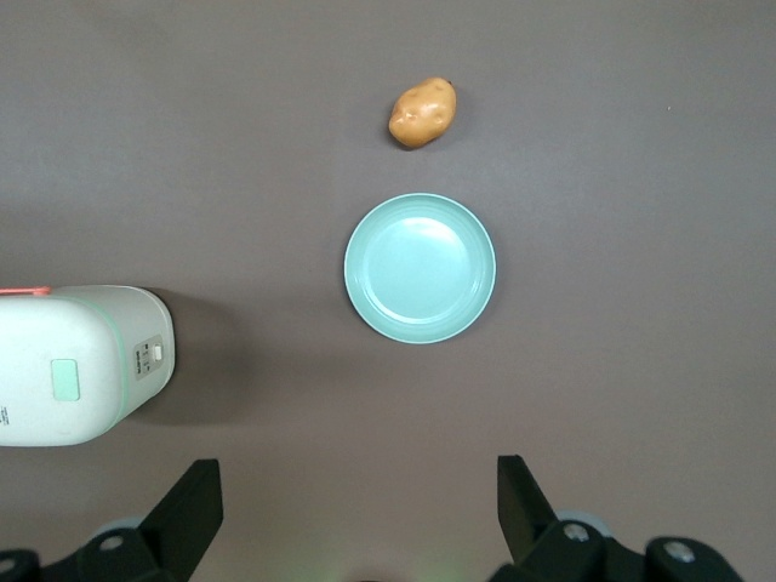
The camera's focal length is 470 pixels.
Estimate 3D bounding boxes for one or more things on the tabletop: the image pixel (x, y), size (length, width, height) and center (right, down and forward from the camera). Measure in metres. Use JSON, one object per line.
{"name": "light blue plate", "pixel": [420, 268], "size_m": [0.193, 0.191, 0.021], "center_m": [0.042, -0.029, 0.626]}

